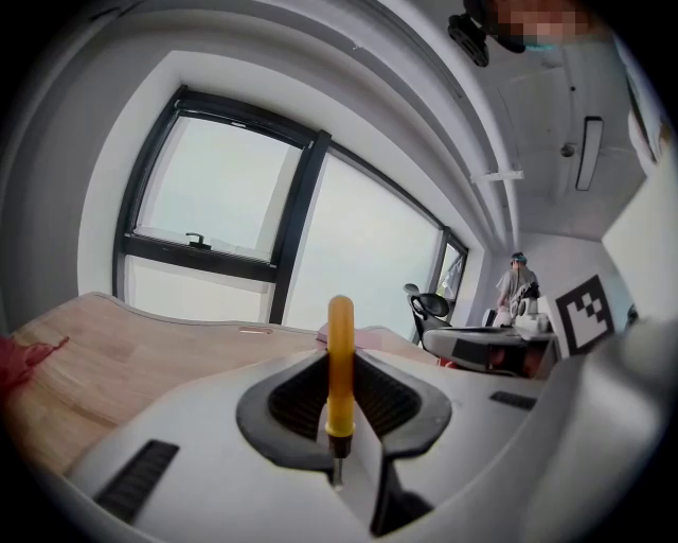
<question>I want to know how far the surface at (192,299) is from the camera.</question>
<answer>About 68.2 cm.</answer>
<question>Which is nearer to us in this shot, the screwdriver or the surface at (390,250)?</question>
<answer>The screwdriver.</answer>
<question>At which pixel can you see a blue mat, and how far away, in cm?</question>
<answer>Not in view.</answer>
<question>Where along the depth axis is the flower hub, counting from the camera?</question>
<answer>No flower hub visible.</answer>
